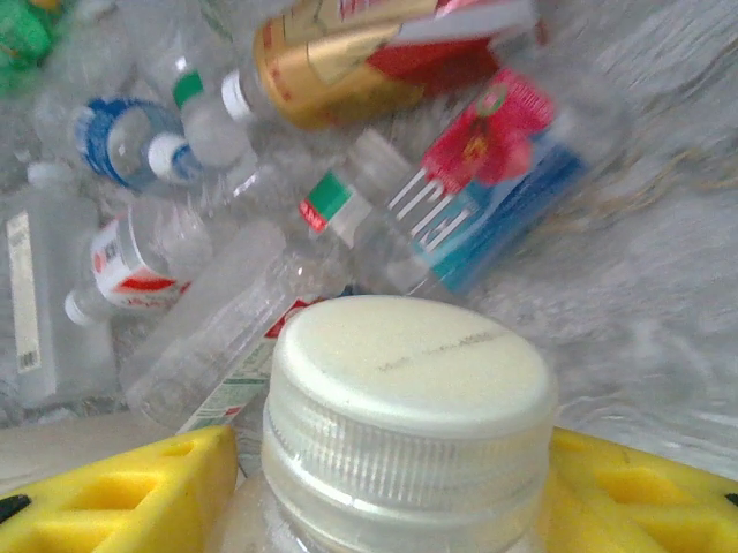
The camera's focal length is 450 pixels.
**Does the white-capped bottle near (409, 415) lie beyond 10 centimetres of the camera?**
nope

**What distance is there between the spot at pixel (644, 440) and the white-capped bottle near (409, 415)?**
19.3 centimetres

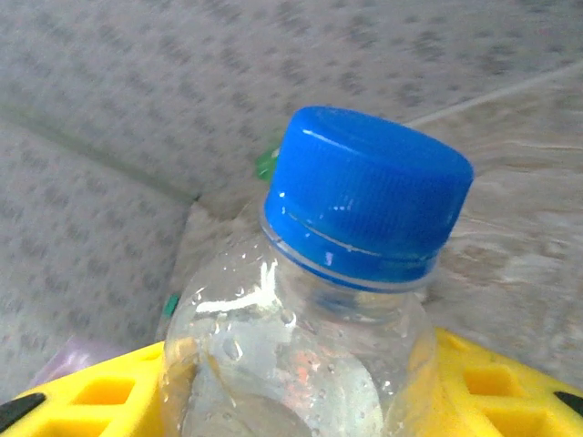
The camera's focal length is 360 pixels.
**Does the plain blue cap near (369, 195) lie beyond 3 centimetres of the camera?**
yep

**What distance is there between the spot at pixel (286, 113) and the plain blue cap near (369, 195)?**
56.7 centimetres

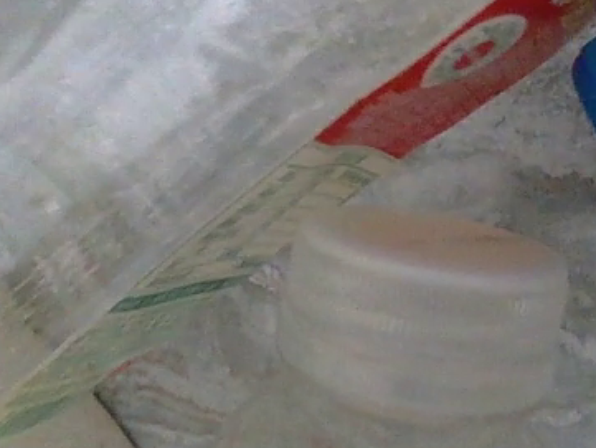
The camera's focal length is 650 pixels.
**Does the spot at pixel (190, 181) lie beyond 10 centimetres of the camera?**
nope

**What distance is there between the spot at pixel (466, 146) and the spot at pixel (577, 42)?**
2.5 centimetres

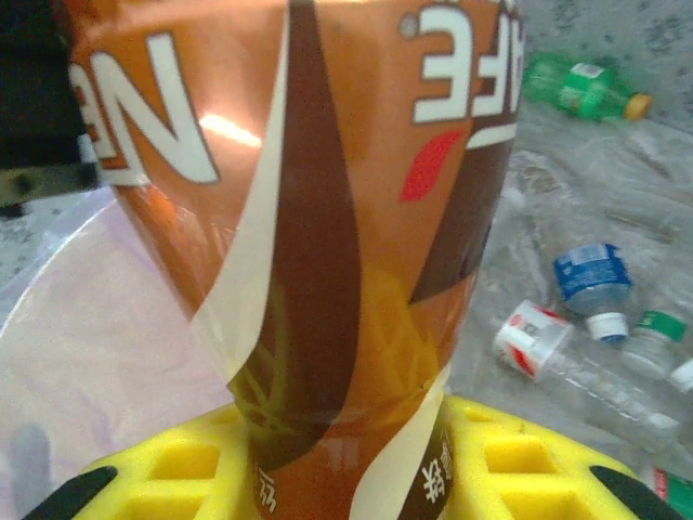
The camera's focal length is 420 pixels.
**Does the green plastic bottle near (585, 89) lie beyond 34 centimetres of the camera?**
yep

**What distance is there between the spot at pixel (102, 73) and the green plastic bottle near (585, 89)?**
59.4 centimetres

